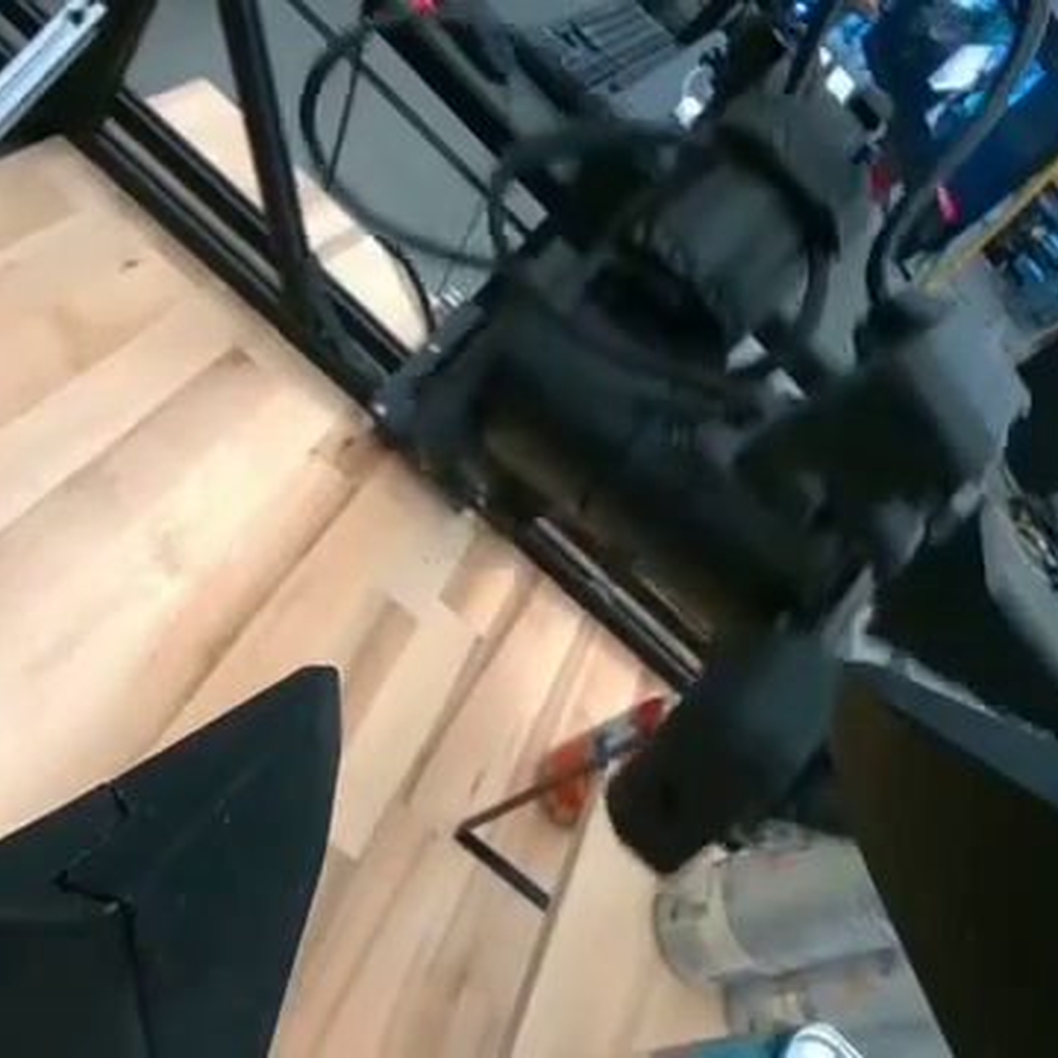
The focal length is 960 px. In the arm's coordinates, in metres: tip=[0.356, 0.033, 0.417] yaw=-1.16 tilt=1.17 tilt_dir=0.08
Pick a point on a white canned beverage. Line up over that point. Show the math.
White canned beverage: pixel (771, 909)
Where the gripper would land: left of the image
Gap right in the image ≈ 0.297 m
Gap up in the image ≈ 0.090 m
Image right, in the arm's axes = (cos(yaw), sin(yaw)) = (cos(-1.16), sin(-1.16)) = (0.399, -0.917)
Image up, in the arm's axes = (-sin(yaw), cos(yaw)) = (0.917, 0.399)
Move = gap right × image right + gap up × image up = 0.297 × (0.399, -0.917) + 0.090 × (0.917, 0.399) = (0.201, -0.236) m
Target = tip + move = (0.356, 0.033) + (0.201, -0.236) = (0.557, -0.203) m
Distance to move = √(0.201² + (-0.236)²) = 0.310 m
Lined up already (within 0.02 m)? 0.310 ≥ 0.02, so no
